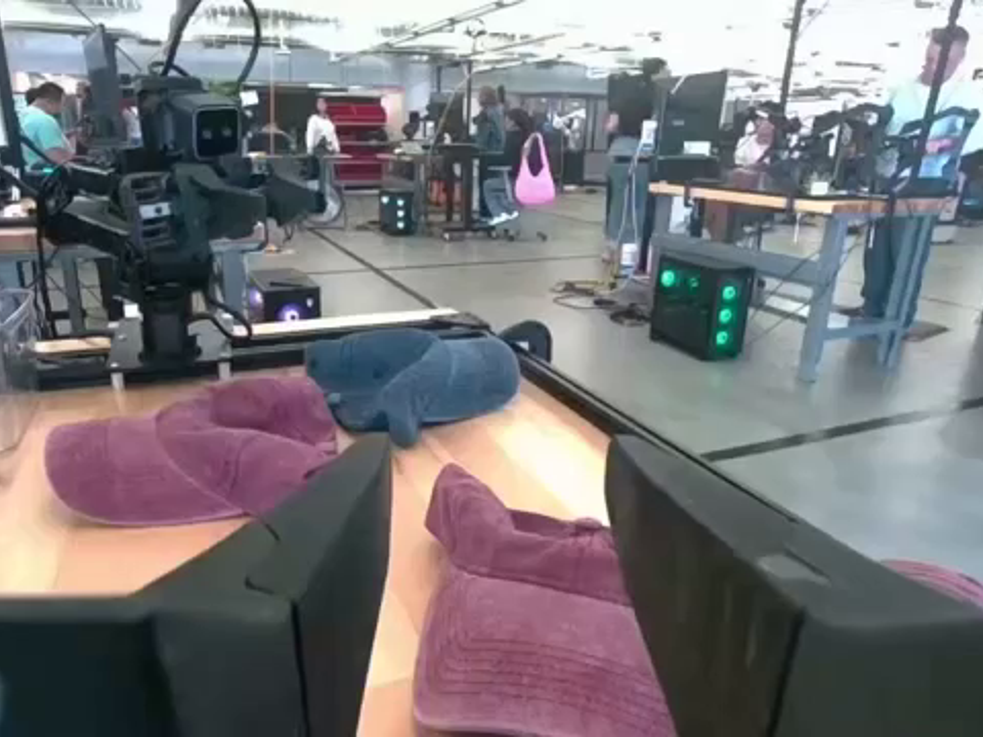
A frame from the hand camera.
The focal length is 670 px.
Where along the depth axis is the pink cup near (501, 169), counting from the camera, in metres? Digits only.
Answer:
Not in view.
Give a pixel on a maroon cap, and its distance along the optical axis in metres.
Answer:
(531, 617), 0.298 metres
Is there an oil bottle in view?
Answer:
No.
